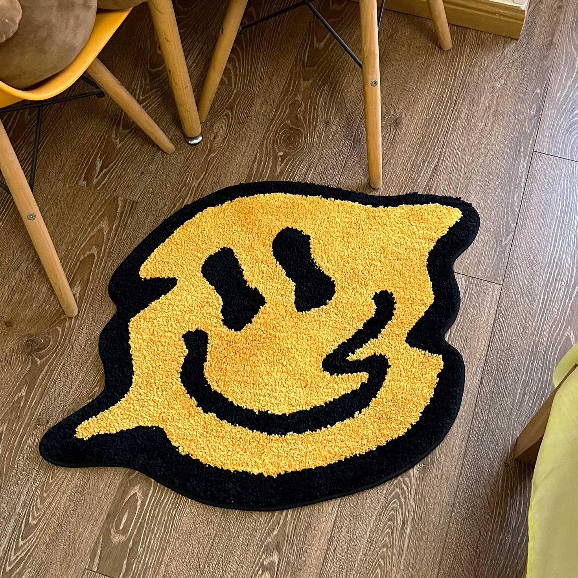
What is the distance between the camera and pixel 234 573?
1.24 m

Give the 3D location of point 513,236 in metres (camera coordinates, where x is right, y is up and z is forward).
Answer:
(0.44, 0.10, 1.58)

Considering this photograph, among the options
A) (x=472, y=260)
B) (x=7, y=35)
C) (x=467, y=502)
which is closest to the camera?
(x=7, y=35)

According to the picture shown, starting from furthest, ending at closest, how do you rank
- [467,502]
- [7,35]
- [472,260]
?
[472,260] > [467,502] > [7,35]

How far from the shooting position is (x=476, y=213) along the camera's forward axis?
1.59 m

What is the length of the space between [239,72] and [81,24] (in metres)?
0.64

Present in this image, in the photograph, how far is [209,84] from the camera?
1640 mm

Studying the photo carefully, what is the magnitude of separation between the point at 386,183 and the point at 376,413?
1.66 ft

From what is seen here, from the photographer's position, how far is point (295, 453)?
1332 millimetres

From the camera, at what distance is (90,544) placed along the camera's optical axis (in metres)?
1.26

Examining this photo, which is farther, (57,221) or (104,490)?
(57,221)

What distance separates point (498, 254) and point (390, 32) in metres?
0.63

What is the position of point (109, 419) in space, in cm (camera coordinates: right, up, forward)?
(-31, -22, 136)

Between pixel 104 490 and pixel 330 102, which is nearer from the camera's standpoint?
pixel 104 490

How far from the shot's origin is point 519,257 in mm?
1554

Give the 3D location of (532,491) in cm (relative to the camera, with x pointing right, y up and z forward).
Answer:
(33, -28, 111)

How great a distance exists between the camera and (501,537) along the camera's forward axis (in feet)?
4.20

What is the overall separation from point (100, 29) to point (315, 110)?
23.2 inches

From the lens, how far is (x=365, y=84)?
1.48 m

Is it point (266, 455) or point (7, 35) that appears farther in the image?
point (266, 455)

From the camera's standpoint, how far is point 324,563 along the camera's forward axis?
1.25 m

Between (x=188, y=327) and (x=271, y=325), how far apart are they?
152 mm

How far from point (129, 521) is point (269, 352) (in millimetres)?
373
